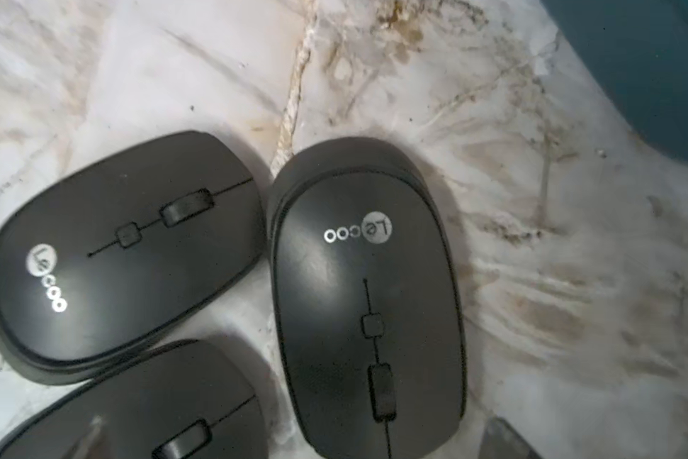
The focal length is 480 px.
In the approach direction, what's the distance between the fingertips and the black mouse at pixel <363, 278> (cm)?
5.2
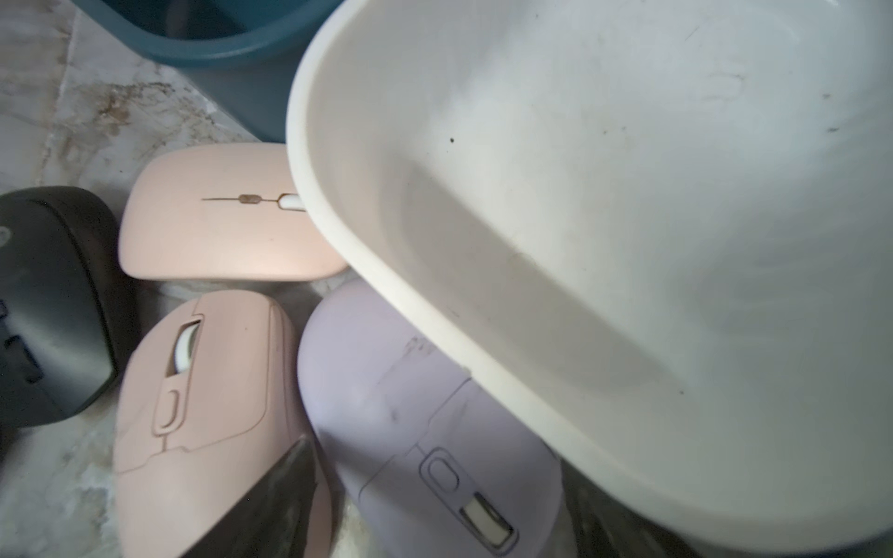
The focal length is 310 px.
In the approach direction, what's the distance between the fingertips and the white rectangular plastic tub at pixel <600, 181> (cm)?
7.9
